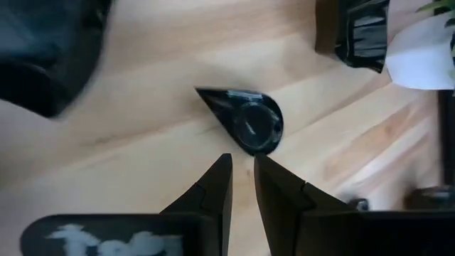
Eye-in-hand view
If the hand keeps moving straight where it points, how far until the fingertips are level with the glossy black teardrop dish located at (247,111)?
3.0 inches.
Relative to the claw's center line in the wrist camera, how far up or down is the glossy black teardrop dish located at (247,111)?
Up: 0.2 inches.
